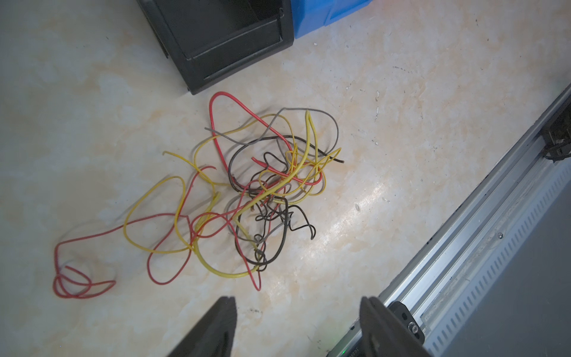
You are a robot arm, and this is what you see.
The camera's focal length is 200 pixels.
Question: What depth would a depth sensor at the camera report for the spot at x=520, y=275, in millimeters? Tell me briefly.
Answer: Estimated at 345 millimetres.

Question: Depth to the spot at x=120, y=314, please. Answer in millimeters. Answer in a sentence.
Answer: It's 189 millimetres away.

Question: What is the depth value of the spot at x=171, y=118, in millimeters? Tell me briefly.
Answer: About 203 millimetres from the camera.

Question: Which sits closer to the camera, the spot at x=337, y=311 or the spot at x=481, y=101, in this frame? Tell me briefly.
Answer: The spot at x=337, y=311, by the look of it.

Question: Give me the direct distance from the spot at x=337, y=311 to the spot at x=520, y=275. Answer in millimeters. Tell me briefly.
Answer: 353 millimetres

